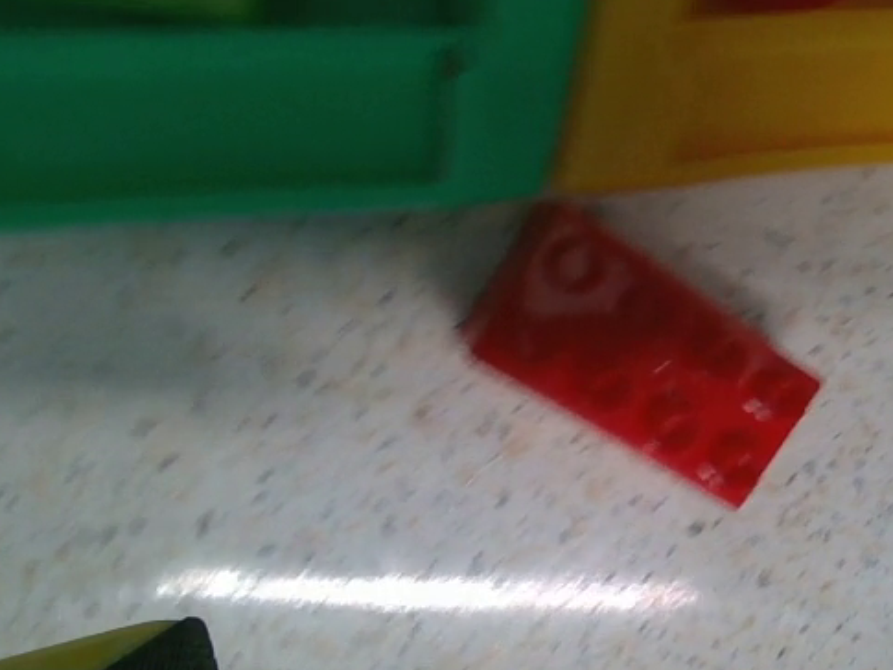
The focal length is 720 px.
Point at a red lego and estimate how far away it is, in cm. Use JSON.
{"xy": [577, 317], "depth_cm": 12.5}
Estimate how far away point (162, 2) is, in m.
0.089
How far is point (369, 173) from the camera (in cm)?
9.8
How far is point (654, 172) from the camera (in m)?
0.104
